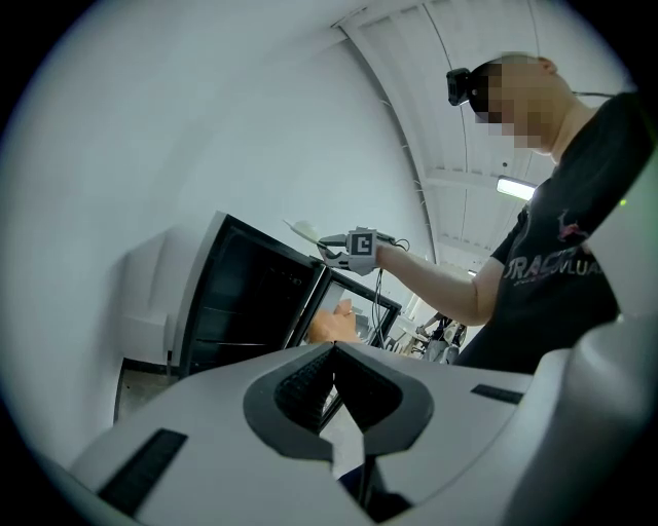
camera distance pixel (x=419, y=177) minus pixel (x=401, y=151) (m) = 0.3
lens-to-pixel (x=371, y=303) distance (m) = 0.6
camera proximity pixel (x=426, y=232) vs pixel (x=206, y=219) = pixel (x=206, y=219)
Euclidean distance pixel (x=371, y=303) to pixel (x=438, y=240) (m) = 3.6
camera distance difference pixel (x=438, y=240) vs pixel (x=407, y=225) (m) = 1.1
